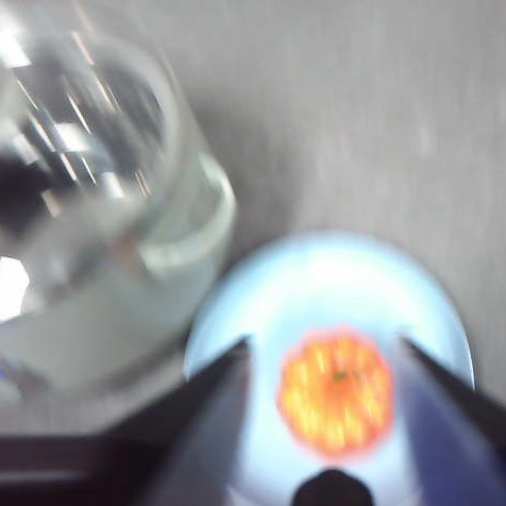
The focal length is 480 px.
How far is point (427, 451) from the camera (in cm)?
10.2
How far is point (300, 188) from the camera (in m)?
0.441
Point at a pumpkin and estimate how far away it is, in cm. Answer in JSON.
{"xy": [337, 392], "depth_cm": 29.3}
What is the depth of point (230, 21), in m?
0.560
